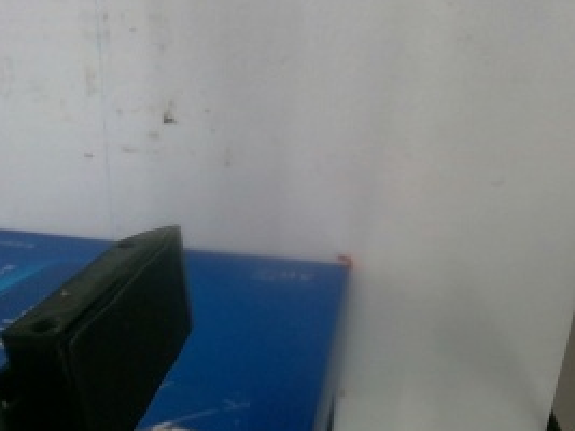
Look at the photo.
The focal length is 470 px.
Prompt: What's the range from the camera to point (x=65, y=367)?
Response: ~2.5 inches

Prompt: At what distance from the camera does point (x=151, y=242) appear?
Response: ~3.6 inches

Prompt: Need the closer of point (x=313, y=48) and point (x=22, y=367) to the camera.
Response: point (x=22, y=367)

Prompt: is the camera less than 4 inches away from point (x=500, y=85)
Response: no

